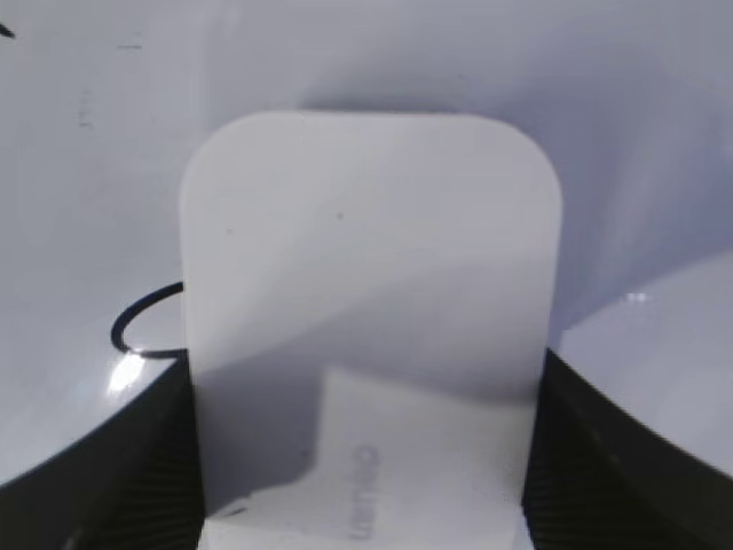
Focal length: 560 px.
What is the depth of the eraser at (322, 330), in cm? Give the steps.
Actual size ≈ 6.2 cm
Edge pixels: (186, 330), (548, 330)
Apparent size = 548 - 186 = 362 px
Distance = focal length × actual size / apparent size = 560 × 6.2 / 362 = 9.6 cm
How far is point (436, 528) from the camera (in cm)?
10.9
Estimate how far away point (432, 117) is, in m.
0.089
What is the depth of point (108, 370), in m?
0.141
